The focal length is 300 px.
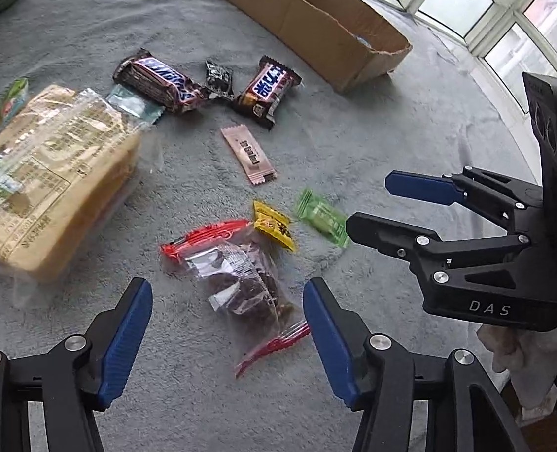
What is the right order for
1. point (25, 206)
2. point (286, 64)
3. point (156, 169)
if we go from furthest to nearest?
1. point (286, 64)
2. point (156, 169)
3. point (25, 206)

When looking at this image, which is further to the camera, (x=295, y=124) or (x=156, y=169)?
(x=295, y=124)

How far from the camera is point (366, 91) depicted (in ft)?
1.067

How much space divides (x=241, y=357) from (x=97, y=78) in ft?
0.714

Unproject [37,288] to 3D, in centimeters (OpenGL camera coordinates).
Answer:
(-12.0, -3.5, -11.6)

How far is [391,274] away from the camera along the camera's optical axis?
0.729ft

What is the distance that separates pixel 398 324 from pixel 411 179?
0.342 feet

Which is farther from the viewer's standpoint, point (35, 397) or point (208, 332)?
point (208, 332)

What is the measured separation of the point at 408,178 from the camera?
20.1cm

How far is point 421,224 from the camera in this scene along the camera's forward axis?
0.264 metres

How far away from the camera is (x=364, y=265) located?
0.214 meters

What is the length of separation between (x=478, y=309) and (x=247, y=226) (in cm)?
12.8

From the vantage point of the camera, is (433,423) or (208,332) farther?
(208,332)

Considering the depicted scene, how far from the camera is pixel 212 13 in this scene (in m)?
0.272

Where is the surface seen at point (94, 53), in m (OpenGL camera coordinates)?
(-0.146, 0.142, -0.186)

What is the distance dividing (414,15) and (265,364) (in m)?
1.054

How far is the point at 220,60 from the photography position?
9.43 inches

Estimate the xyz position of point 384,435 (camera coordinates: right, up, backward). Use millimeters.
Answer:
(24, -43, -49)

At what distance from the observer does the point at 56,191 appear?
0.106 meters

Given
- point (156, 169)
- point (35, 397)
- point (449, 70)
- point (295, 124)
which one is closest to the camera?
point (35, 397)

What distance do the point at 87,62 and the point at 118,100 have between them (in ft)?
0.193

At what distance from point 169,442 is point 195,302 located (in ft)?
0.259

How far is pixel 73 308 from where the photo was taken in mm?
122
